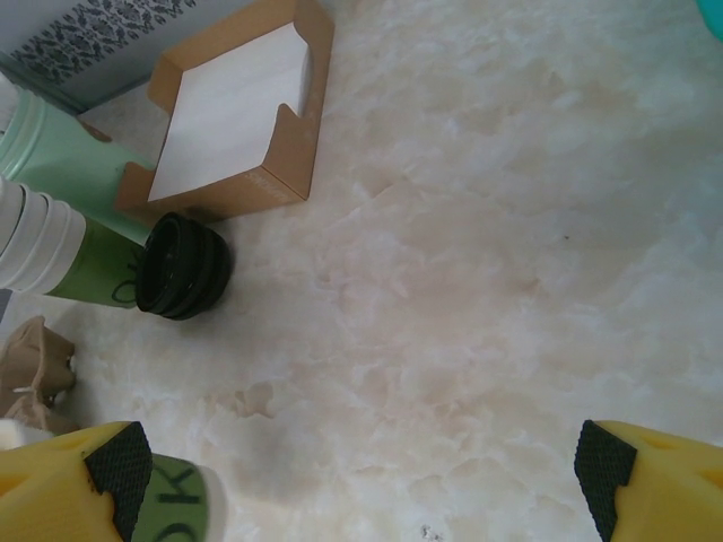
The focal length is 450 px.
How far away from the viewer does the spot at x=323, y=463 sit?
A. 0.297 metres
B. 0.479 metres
A
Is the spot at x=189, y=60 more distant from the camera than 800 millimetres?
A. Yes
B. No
B
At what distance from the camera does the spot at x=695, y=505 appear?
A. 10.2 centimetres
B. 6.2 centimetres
B
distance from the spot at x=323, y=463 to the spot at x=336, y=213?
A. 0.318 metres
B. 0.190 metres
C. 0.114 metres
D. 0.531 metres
B
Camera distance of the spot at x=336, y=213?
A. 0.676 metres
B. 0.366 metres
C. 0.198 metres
B
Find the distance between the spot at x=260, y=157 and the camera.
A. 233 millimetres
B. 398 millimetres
B
